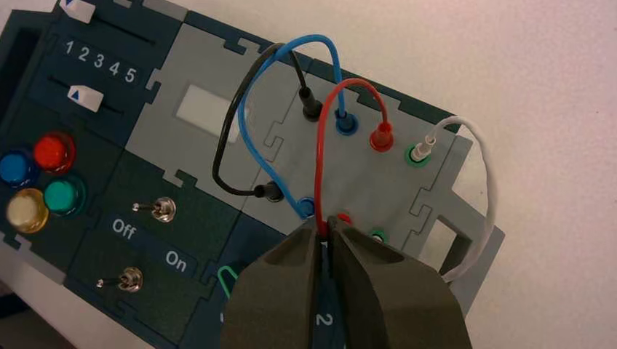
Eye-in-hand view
In this picture, how far from the camera is pixel (x=393, y=150)? Tell me briefly.
Answer:
Relative to the camera, pixel (x=393, y=150) sits at a depth of 0.186 m.
Please give distance of pixel (x=544, y=160) from pixel (x=79, y=116). Tell me briefly.
Answer:
Measured in 3D, the distance from pixel (x=544, y=160) to pixel (x=79, y=116) is 0.362 m.
Q: distance between pixel (x=479, y=19) and pixel (x=555, y=214)? Tell me briefly.
Answer:
The Euclidean distance from pixel (x=479, y=19) to pixel (x=555, y=214) measures 0.175 m.
which one closer to camera, pixel (x=79, y=116) or pixel (x=479, y=19)? Tell me briefly.
Answer:
Between pixel (x=79, y=116) and pixel (x=479, y=19), the lens is nearest to pixel (x=79, y=116).
What is the direct line distance between pixel (x=393, y=150) and pixel (x=33, y=88)? Tell me briefly.
Answer:
The straight-line distance between pixel (x=393, y=150) and pixel (x=33, y=88) is 0.271 m.
